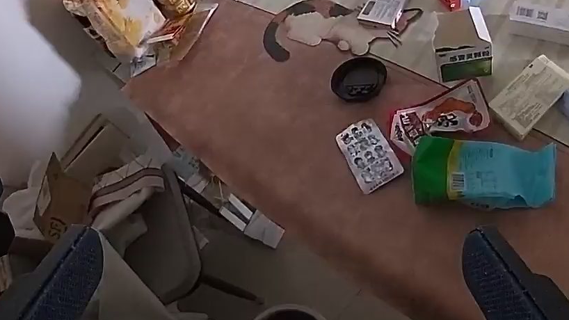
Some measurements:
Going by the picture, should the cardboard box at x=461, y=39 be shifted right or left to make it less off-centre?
Left
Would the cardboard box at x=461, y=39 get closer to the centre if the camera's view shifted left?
No
